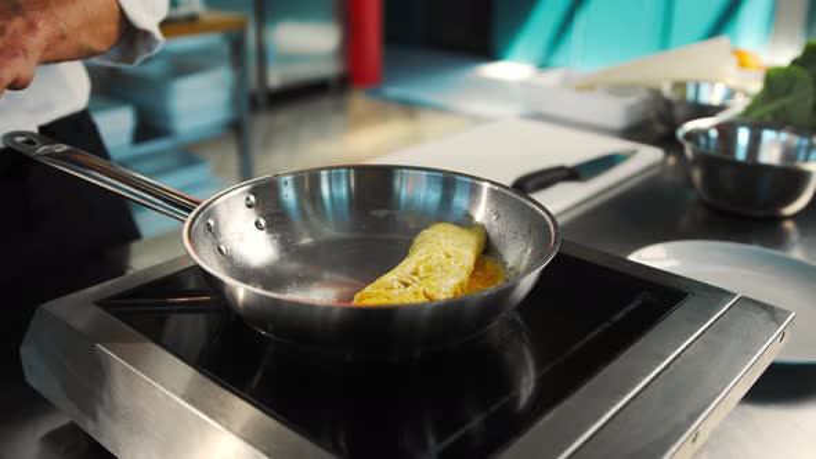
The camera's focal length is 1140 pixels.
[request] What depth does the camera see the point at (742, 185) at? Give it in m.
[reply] 1.321 m
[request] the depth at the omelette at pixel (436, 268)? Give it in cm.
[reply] 94.5 cm
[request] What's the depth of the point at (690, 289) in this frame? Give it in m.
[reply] 0.963 m
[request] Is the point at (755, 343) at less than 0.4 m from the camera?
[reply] No
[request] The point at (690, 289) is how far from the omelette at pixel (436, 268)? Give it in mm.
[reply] 217 mm
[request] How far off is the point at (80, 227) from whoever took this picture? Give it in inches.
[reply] 51.9 in
